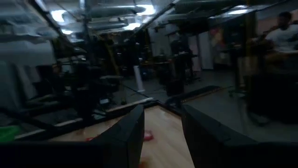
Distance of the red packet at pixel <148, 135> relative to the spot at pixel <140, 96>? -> 3.95 meters
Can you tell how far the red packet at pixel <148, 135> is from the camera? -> 0.52 meters
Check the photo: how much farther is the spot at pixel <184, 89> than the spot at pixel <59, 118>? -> 3.24 meters
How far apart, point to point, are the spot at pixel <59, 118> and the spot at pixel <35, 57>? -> 3.16 meters
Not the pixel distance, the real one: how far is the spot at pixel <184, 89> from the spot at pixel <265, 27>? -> 2.31 meters
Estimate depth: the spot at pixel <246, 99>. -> 2.33 meters
